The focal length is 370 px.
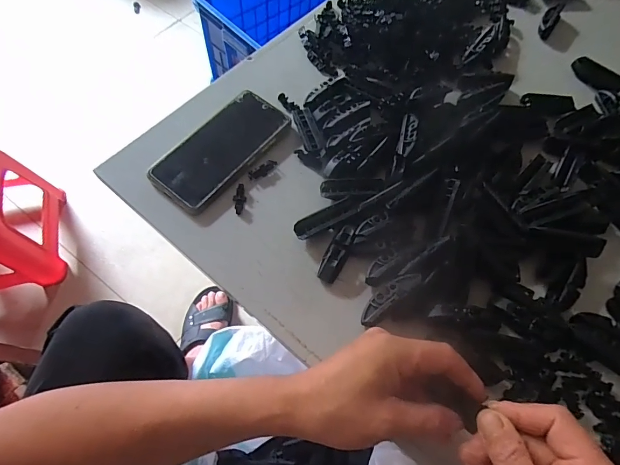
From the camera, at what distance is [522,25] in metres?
0.56

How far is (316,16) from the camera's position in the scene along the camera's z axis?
532 mm

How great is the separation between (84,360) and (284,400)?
0.719ft

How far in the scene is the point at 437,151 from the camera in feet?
1.36

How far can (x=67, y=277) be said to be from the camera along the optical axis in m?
0.88

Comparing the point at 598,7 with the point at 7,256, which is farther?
the point at 7,256

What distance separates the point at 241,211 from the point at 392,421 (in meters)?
0.25

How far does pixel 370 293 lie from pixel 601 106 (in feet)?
1.34

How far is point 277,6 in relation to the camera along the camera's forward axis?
1.13 meters

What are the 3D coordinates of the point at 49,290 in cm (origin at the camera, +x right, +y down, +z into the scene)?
(-61.4, 13.8, 88.3)

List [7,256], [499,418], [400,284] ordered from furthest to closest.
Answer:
1. [7,256]
2. [400,284]
3. [499,418]

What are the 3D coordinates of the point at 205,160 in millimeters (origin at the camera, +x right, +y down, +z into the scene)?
(-115, -80, 413)

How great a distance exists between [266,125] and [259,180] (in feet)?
0.23

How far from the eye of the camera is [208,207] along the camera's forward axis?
0.40 metres

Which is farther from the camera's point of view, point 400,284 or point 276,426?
point 400,284

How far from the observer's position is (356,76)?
0.48 metres

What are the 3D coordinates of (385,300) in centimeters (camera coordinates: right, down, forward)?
(7.1, 6.4, 35.4)

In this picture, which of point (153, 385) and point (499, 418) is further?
point (153, 385)

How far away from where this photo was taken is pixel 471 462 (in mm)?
258

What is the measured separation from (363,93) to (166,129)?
240 millimetres

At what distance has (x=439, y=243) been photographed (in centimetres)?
37.6

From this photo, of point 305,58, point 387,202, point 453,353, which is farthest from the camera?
point 305,58

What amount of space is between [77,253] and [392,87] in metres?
0.83
